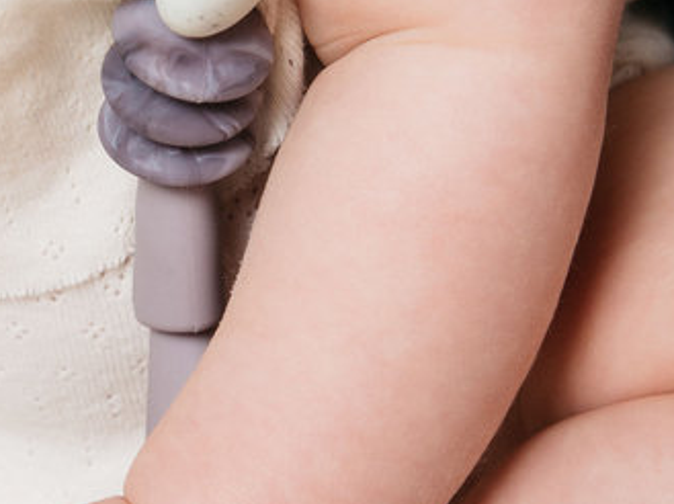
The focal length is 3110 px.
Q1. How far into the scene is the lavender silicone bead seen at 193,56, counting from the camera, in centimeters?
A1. 40.4cm

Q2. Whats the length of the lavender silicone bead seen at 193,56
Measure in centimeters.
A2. 2.1cm

